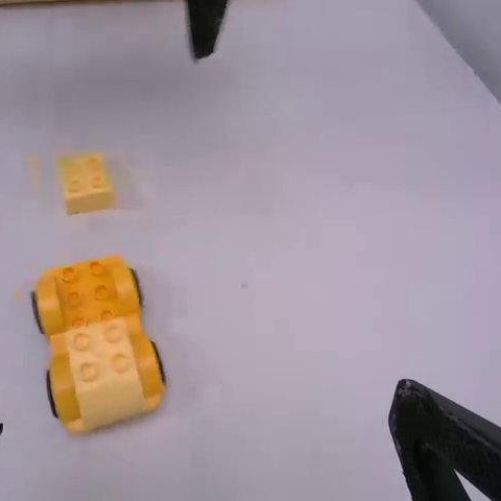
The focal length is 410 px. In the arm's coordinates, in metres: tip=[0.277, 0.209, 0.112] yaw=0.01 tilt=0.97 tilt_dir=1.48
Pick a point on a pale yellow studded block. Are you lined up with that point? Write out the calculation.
Pale yellow studded block: at (88, 187)
Spot straight below the gripper: (155, 452)
Offset right in the picture ≈ -0.052 m
Offset up in the picture ≈ 0.160 m
Picture right, in the arm's axes = (cos(yaw), sin(yaw)) = (cos(0.01), sin(0.01)) = (1.000, 0.010)
Picture up, in the arm's axes = (-sin(yaw), cos(yaw)) = (-0.010, 1.000)
Move = offset right * picture right + offset up * picture up = -0.052 * (1.000, 0.010) + 0.160 * (-0.010, 1.000) = (-0.054, 0.159) m
New position = tip + move = (0.277, 0.209) + (-0.054, 0.159) = (0.223, 0.368) m
Distance to move = sqrt((-0.054)^2 + 0.159^2) = 0.168 m
Lined up (within 0.02 m)? 0.168 >= 0.02, so no
